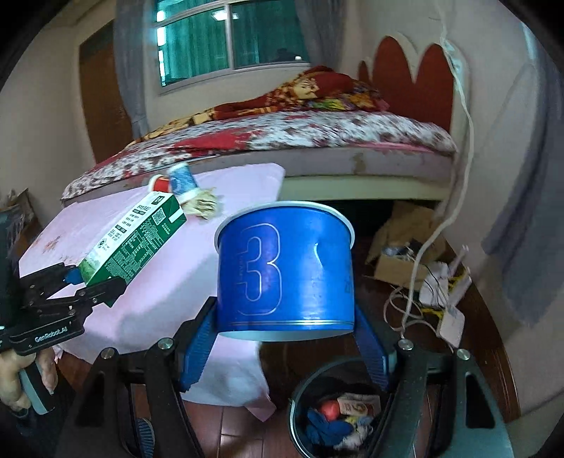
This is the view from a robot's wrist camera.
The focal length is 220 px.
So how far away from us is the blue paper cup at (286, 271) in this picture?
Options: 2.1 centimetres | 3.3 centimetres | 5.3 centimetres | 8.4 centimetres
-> 8.4 centimetres
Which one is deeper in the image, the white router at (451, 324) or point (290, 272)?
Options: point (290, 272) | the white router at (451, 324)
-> the white router at (451, 324)
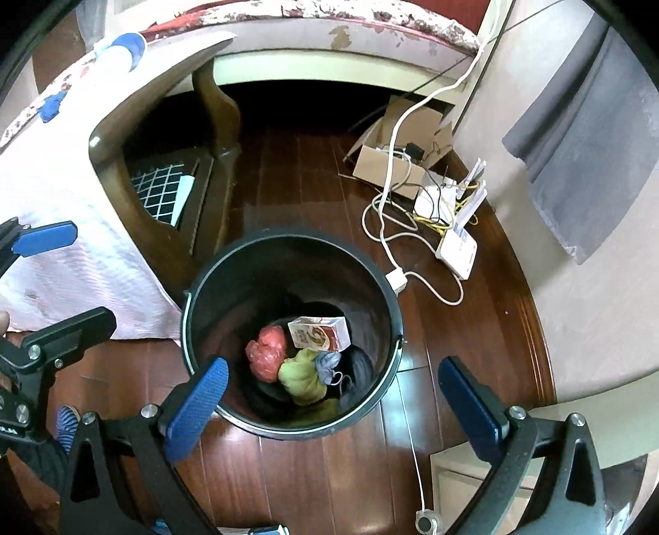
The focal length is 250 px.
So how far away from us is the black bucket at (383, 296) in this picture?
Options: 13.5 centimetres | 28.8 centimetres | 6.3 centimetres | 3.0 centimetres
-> 28.8 centimetres
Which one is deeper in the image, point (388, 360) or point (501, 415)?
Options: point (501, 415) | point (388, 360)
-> point (388, 360)
